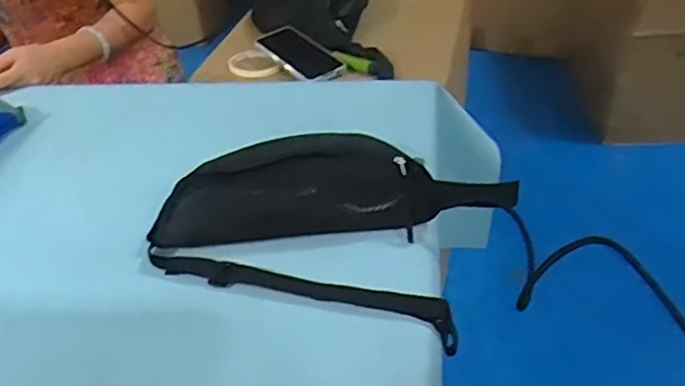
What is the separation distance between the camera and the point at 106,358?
1.627 ft

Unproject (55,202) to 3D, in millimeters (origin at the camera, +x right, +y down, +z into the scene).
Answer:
(-323, 11, 660)

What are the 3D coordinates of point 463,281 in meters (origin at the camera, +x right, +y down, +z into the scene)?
(0.246, 0.180, 1.238)

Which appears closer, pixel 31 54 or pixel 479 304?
pixel 31 54

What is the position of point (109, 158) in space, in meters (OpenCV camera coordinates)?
(-0.284, -0.042, 0.720)

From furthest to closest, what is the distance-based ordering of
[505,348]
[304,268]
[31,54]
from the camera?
[505,348] → [31,54] → [304,268]

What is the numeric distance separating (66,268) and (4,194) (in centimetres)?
15.5

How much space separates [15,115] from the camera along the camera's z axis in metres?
0.779

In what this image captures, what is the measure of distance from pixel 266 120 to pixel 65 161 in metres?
0.252

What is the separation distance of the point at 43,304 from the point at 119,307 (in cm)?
7.7

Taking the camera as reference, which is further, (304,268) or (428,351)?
(304,268)

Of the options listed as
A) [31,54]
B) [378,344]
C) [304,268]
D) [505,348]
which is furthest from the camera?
[505,348]

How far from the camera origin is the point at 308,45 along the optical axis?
0.942 metres

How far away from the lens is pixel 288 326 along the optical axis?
500 millimetres

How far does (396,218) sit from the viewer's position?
0.577 meters

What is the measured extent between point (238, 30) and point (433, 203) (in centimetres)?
58.0

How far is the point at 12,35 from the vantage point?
1.082m

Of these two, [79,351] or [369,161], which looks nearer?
[79,351]

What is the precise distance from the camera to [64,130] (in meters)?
0.765

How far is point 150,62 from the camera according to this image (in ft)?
3.814

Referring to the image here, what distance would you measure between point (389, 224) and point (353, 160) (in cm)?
7.0

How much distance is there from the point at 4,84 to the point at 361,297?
0.657 metres

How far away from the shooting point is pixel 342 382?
0.469 metres
